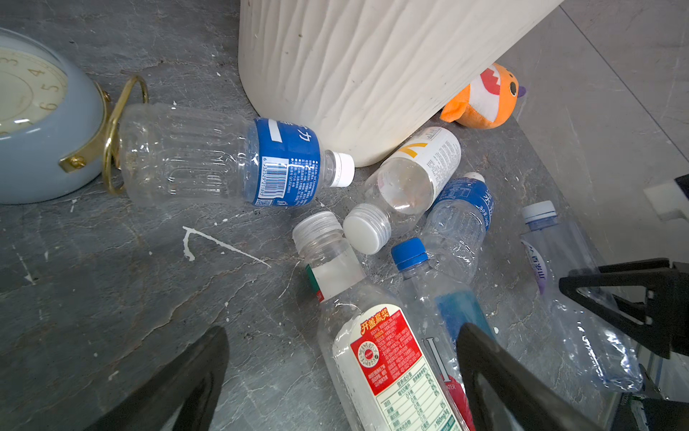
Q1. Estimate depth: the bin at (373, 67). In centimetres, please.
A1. About 16.7 cm.

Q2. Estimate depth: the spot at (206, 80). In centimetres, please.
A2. About 23.9 cm.

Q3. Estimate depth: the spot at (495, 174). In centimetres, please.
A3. About 45.2 cm.

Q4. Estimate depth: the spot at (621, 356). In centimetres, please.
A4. About 24.0 cm.

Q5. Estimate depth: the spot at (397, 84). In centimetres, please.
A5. About 17.9 cm.

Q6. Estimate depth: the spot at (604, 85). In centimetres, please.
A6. About 53.8 cm.

